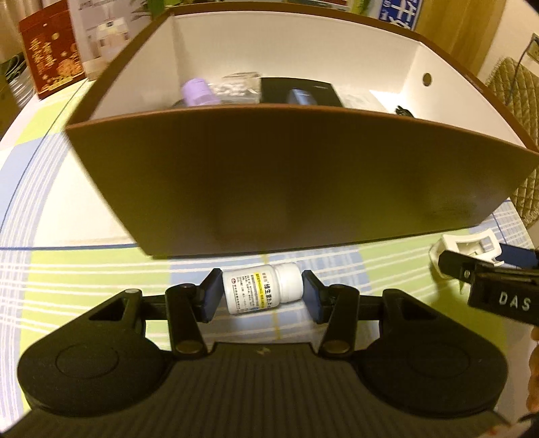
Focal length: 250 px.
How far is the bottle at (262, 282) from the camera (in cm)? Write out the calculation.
True span ≈ 2.6 cm
Edges: (260, 265), (267, 308)
Span in the image = √((267 - 260)² + (308 - 265)²) = 44 px
Depth = focal length · true span / span in the image = 250 · 2.6 / 44 = 14.8 cm
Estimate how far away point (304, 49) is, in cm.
26.8
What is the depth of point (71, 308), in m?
0.141
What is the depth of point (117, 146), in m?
0.082
